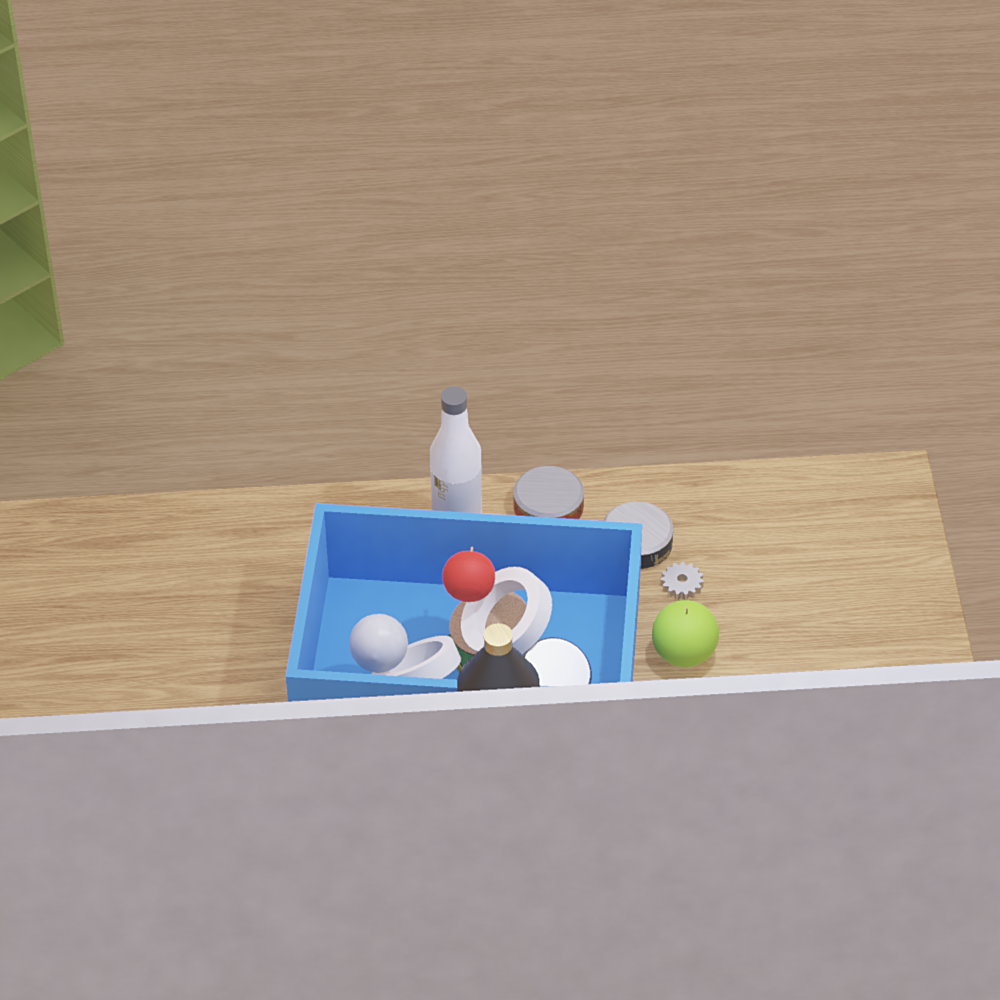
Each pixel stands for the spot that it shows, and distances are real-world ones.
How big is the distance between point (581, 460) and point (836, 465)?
1295 mm

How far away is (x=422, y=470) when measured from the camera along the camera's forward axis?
16.521 ft

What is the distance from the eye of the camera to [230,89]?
568.6 centimetres

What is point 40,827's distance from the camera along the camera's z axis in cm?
292.6

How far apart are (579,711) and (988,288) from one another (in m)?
2.640

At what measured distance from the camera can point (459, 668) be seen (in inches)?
139.74

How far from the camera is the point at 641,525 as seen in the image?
11.674ft

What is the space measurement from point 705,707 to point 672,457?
220.7 centimetres

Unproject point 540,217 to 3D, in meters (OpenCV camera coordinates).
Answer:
(0.071, -0.499, 5.446)

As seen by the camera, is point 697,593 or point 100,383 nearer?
point 697,593

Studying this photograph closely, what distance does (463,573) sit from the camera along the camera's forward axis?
3494 mm

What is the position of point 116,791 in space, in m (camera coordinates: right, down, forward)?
(-0.360, 0.273, 2.894)

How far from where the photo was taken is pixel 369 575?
365.3cm

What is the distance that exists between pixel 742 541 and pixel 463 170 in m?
1.971

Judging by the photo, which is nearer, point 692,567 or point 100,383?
point 692,567

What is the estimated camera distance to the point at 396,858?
3.003m

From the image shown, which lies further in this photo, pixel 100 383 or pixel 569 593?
pixel 100 383
